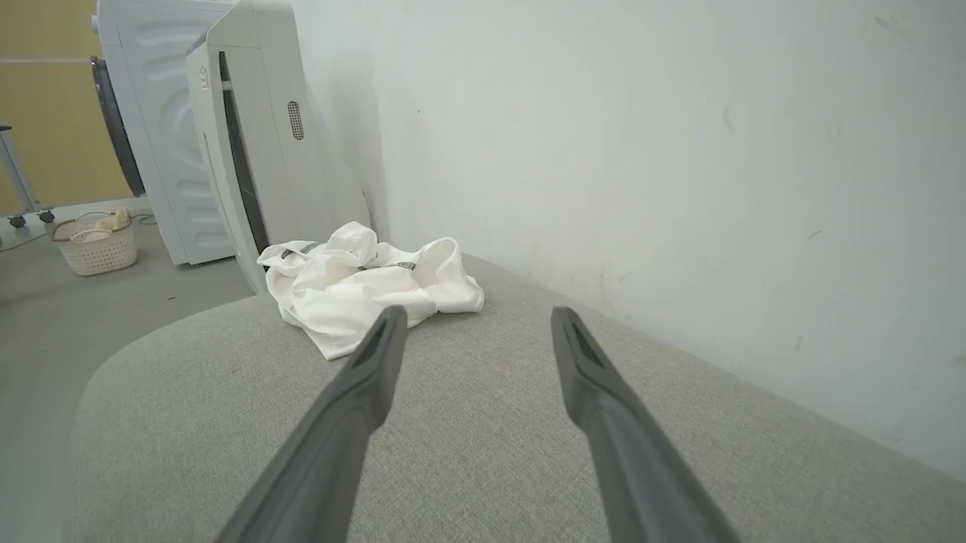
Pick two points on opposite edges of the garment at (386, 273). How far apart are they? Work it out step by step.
Real size ≈ 19.8 cm
Edges: (279, 309), (460, 250)
Size in pixels = √((460 - 279)² + (309 - 250)²) = 190 px
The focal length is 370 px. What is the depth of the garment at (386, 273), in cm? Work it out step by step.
Depth = focal length · real size / size in pixels = 370 · 19.8 / 190 = 38.6 cm
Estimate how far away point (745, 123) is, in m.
0.405
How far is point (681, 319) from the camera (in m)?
0.525
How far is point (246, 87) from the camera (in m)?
0.789
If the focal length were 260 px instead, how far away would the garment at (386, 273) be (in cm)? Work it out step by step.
Depth = focal length · real size / size in pixels = 260 · 19.8 / 190 = 27.1 cm
